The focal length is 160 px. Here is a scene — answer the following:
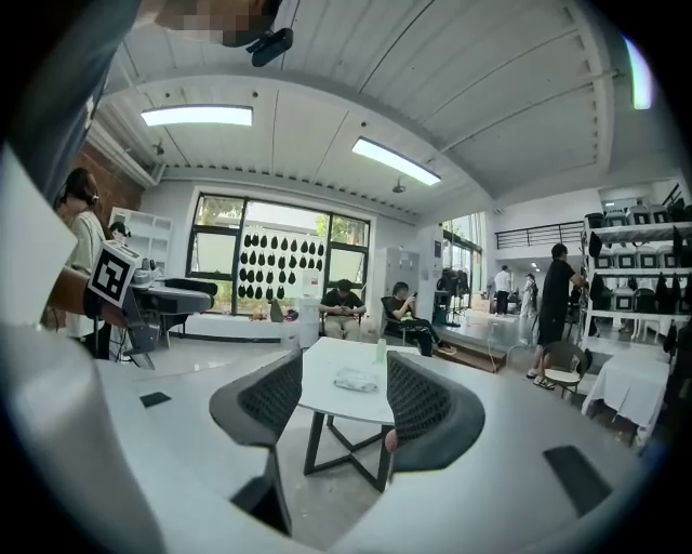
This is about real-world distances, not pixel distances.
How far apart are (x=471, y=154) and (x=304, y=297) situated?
321.4cm

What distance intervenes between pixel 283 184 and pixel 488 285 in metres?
5.853

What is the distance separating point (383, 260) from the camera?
306.7 centimetres

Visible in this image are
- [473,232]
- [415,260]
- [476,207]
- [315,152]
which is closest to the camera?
[315,152]

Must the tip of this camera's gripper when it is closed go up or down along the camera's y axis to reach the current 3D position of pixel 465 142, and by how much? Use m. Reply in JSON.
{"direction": "up", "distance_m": 1.614}

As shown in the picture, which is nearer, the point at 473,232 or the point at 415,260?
the point at 415,260

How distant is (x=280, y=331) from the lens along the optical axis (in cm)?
259.8

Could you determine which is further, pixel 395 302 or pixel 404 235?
pixel 404 235

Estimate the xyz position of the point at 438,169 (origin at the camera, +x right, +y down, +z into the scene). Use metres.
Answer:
(1.353, -1.520, 1.979)

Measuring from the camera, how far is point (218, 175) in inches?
81.07

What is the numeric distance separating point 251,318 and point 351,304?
1.783 meters

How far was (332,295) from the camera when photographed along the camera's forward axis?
248.0 cm

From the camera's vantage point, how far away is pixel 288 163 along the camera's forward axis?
2.158 metres

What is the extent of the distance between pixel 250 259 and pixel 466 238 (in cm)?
563.7

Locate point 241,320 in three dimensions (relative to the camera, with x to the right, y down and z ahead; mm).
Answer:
(-1749, 806, 2399)

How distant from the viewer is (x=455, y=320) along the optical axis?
3.737 metres

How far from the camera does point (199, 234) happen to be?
2372 mm

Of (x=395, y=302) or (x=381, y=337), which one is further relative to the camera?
(x=381, y=337)

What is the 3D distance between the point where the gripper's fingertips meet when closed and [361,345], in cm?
110.4

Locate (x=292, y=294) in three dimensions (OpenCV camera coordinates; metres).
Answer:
(-1.039, 0.428, 3.044)

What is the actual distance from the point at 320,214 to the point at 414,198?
194.6cm

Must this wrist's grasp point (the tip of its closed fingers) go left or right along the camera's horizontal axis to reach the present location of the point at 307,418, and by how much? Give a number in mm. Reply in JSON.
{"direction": "left", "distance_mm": 338}

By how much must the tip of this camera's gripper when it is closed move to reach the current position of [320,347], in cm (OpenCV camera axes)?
(-16.1, 43.6, 89.3)

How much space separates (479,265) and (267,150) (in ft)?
19.560

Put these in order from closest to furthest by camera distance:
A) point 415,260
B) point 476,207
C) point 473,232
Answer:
point 476,207
point 415,260
point 473,232

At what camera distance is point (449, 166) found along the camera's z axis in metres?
1.654

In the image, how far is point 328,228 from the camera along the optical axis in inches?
130.24
